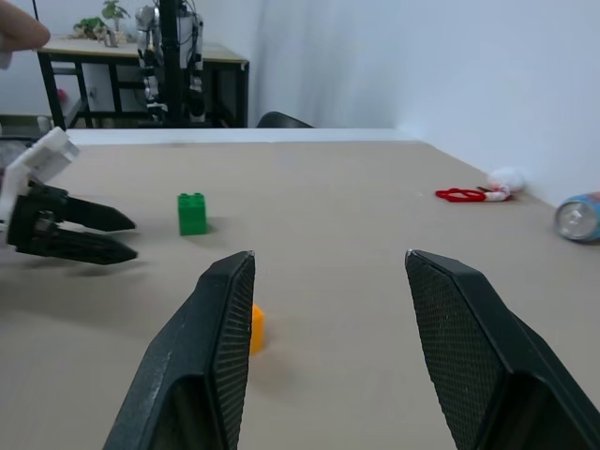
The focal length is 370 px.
**Question:** Is the gap between the camera and the spot at (228, 303) smaller than 33 mm?
**Answer:** No

**Question:** Quick one: depth of the spot at (165, 232)? I need it in millimeters.
**Answer:** About 416 mm

**Question:** Work out whether the spot at (579, 241) or the spot at (35, 274) is the more distant one.
**Answer:** The spot at (579, 241)

